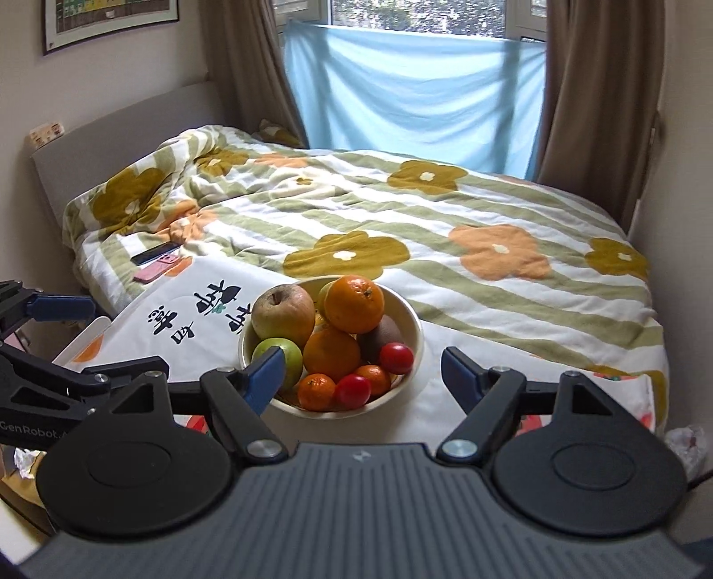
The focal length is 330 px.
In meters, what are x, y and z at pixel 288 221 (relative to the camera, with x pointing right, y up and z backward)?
(-0.221, 0.166, -0.999)

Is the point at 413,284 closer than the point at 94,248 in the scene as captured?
Yes

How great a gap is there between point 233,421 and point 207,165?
4.570 feet

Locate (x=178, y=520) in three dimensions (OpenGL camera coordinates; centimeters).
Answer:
(-2.7, -3.7, -3.4)

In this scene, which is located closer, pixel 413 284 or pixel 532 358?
pixel 532 358

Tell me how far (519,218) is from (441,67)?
0.851 meters

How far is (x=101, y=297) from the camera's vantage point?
30.37 inches

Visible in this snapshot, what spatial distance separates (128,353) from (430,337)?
40.7 cm

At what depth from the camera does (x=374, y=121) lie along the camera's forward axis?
5.107 ft

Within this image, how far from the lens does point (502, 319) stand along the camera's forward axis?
65.5 cm

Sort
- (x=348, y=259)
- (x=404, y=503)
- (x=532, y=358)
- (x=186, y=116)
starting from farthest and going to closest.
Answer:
(x=186, y=116), (x=348, y=259), (x=532, y=358), (x=404, y=503)

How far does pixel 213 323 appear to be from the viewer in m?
0.416

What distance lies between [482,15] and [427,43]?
307mm

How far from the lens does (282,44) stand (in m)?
1.438

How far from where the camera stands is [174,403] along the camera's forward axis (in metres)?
0.077

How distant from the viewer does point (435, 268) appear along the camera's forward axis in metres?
0.775

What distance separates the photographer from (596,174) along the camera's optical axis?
3.630ft

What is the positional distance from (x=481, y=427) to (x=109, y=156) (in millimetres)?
1523

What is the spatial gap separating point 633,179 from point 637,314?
31.19 inches

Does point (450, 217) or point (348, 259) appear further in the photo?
point (450, 217)

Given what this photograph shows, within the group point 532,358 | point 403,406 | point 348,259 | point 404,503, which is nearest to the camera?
point 404,503

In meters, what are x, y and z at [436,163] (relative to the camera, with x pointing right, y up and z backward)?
(0.301, 0.444, -1.249)

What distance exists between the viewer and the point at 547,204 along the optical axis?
101.2 cm
